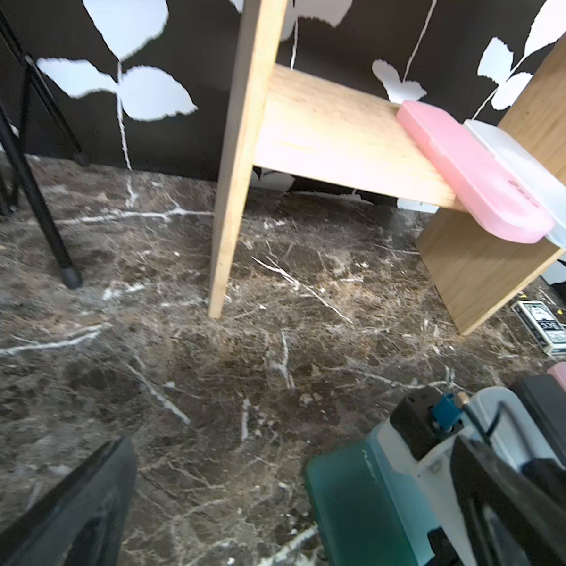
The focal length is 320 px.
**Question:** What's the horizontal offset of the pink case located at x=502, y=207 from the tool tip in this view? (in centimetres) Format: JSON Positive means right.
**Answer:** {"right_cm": 16.6}

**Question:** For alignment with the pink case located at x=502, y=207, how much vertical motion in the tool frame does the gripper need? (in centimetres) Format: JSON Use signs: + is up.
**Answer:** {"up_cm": 1.8}

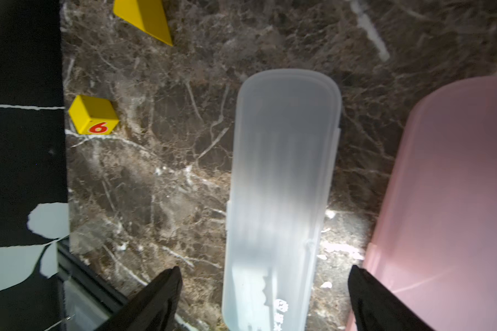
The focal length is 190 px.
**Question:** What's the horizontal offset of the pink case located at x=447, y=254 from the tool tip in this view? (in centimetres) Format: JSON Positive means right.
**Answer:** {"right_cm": 11.7}

